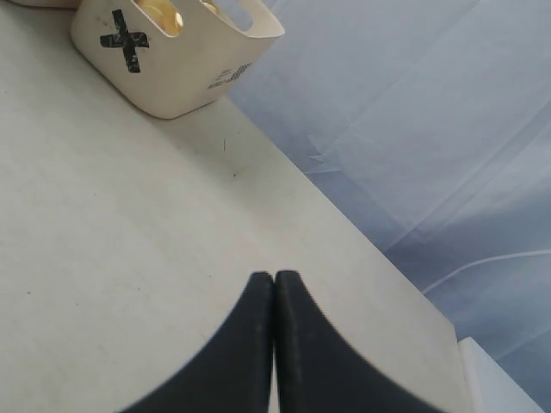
Input: Who's closer to the camera, the point at (40,55) or the point at (378,174)?
Output: the point at (40,55)
Input: Tell me by how much the point at (474,173) is farther from the camera than the point at (175,158).
Output: 263 mm
Input: What's the camera's distance to the point at (181,258)?
Output: 376 mm
Input: the point at (188,212) further than 250 mm from cam
Output: yes
Input: What's the distance between the point at (98,115) and the point at (474,173)?
Output: 605 mm
